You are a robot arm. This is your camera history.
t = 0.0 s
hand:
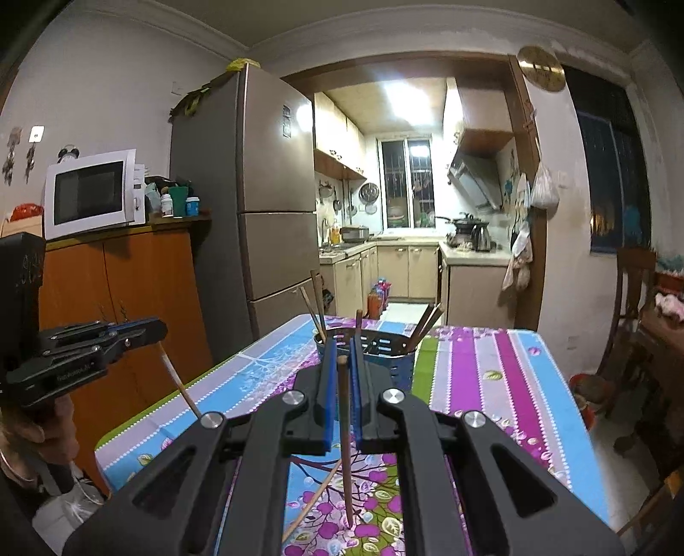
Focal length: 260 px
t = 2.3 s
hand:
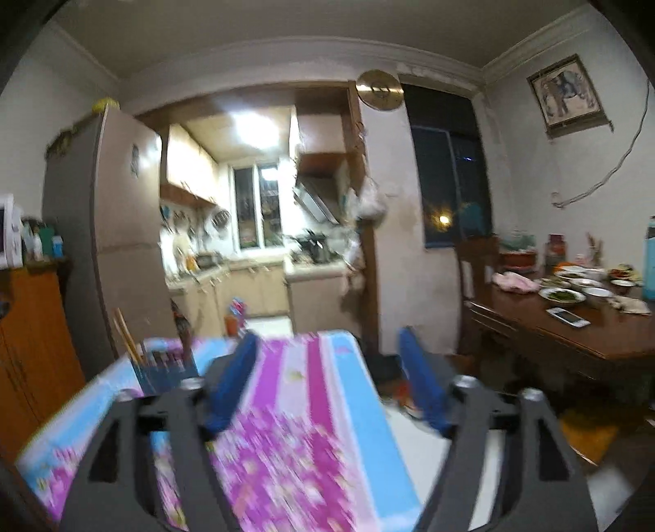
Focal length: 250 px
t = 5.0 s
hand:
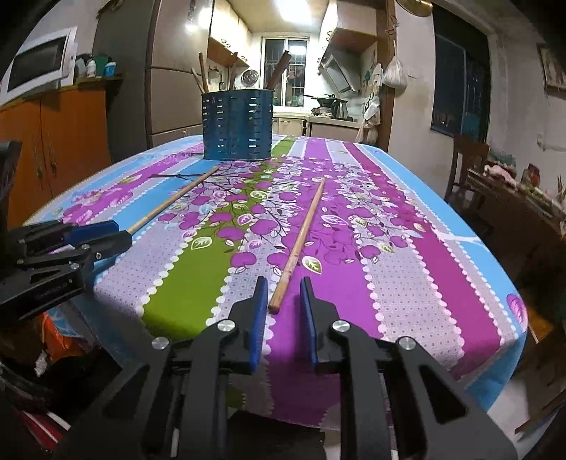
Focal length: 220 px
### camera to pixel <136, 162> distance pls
445 mm

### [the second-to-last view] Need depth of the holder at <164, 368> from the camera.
338 mm

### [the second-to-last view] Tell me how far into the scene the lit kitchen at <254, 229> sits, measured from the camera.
3670 mm

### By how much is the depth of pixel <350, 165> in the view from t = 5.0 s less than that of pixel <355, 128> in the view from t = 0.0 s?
2484 mm

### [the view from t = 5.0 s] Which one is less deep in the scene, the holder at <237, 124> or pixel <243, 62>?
The holder at <237, 124>

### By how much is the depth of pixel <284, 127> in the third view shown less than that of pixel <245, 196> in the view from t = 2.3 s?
628 mm

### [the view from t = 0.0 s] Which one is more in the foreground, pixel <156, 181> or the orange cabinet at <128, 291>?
The orange cabinet at <128, 291>

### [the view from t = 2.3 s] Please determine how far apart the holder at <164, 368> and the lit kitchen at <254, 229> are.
3530 mm

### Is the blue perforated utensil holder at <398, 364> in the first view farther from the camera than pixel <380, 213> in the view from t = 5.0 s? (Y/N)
Y

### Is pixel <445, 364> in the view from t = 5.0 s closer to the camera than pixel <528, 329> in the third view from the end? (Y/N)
Y

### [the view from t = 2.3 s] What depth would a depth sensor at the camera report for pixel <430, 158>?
1656 mm

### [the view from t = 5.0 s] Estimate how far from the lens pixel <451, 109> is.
1196 mm

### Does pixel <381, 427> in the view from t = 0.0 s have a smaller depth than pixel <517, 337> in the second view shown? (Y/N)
Y

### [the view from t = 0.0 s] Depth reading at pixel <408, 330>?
729 mm

